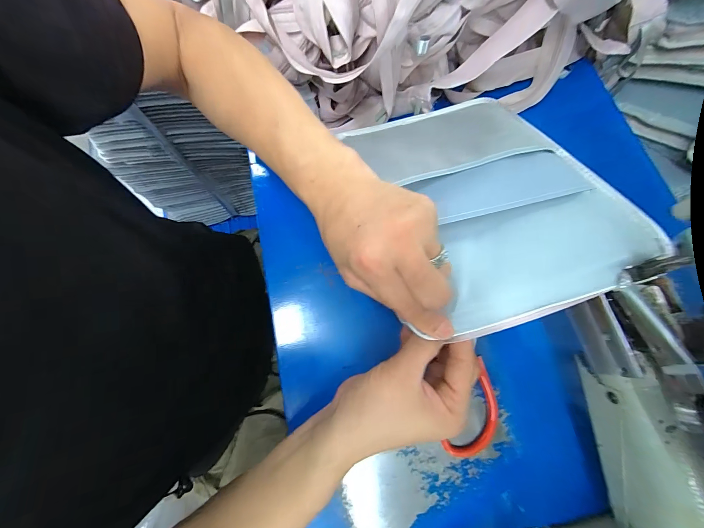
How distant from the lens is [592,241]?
0.246m

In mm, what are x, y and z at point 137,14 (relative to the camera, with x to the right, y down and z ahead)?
(-167, -195, 232)

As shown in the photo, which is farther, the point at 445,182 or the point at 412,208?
the point at 445,182

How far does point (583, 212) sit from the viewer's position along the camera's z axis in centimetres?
26.0

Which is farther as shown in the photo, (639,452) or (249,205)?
(249,205)

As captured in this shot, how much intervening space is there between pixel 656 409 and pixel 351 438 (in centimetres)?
22.7

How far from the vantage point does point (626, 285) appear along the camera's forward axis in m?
0.220

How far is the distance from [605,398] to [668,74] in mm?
603

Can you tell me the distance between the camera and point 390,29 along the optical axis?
29.5cm

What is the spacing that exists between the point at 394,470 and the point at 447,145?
1.193 ft

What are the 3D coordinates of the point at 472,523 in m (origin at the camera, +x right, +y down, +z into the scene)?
(0.125, 0.269, 0.308)

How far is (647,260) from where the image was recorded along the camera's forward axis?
225 millimetres

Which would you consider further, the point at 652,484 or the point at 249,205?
the point at 249,205

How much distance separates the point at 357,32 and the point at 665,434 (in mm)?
465

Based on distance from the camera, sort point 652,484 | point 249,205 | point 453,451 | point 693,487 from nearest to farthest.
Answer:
point 693,487 → point 652,484 → point 453,451 → point 249,205

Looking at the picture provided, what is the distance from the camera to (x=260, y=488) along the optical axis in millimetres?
234

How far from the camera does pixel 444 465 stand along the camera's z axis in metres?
0.324

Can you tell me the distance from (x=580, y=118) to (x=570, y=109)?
0.025 metres

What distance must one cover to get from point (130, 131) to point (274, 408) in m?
0.525

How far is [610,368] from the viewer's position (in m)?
0.238

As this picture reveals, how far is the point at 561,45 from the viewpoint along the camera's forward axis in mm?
395

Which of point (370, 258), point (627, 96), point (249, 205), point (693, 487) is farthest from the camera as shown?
point (249, 205)

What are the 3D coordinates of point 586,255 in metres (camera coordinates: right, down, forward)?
(0.190, -0.007, 0.241)
